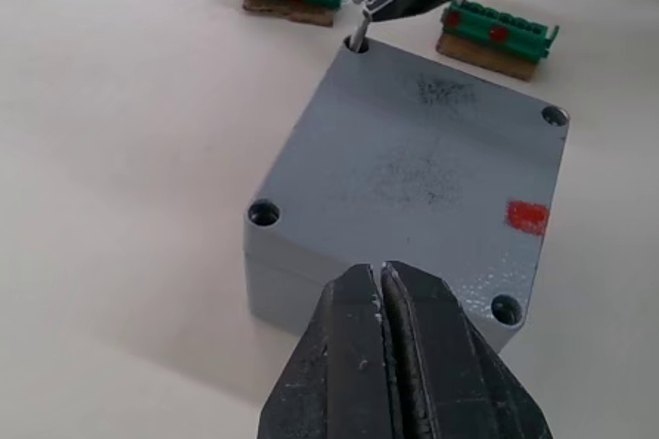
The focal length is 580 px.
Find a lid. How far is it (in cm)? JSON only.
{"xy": [419, 171], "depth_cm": 14.9}
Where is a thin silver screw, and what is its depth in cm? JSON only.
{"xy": [360, 34], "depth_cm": 16.5}
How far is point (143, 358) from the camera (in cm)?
16.9
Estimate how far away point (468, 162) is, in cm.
15.2
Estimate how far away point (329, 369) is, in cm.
6.6
